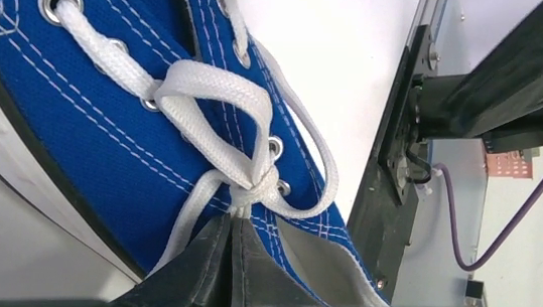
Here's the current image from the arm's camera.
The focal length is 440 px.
Camera-wise, point x=97, y=226 or point x=351, y=37, which is closer?

point x=97, y=226

Need depth of point x=210, y=84 from the camera. Measure in inches.

4.5 inches

Give the 3D distance separating point x=210, y=84 and point x=351, y=37. Measure in inches.

9.3 inches

Is point x=480, y=196 more distant from the camera than 20 inches? Reply YES or NO.

YES

what depth is point x=129, y=97 at
Measure in inches.

4.8 inches

